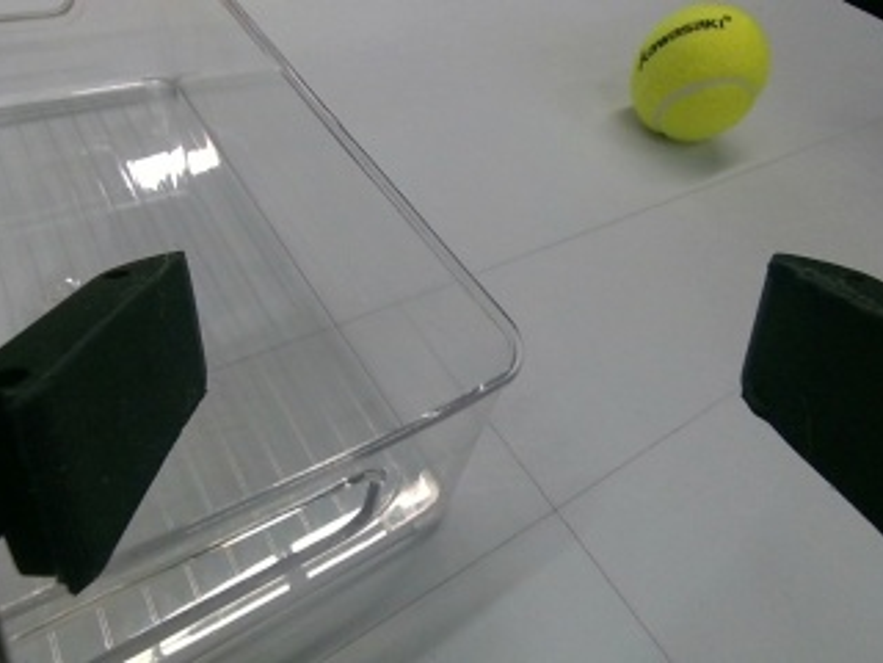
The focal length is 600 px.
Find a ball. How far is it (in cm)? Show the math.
Location: (696, 73)
Opposite edges: (646, 38), (751, 104)
Apparent size = √((751 - 646)² + (104 - 38)²) = 124 px
Physical size ≈ 6.2 cm
Depth = focal length · physical size / apparent size = 600 · 6.2 / 124 = 30.0 cm
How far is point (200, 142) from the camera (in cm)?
26.5
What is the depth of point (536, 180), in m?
0.29
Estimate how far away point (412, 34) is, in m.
0.37
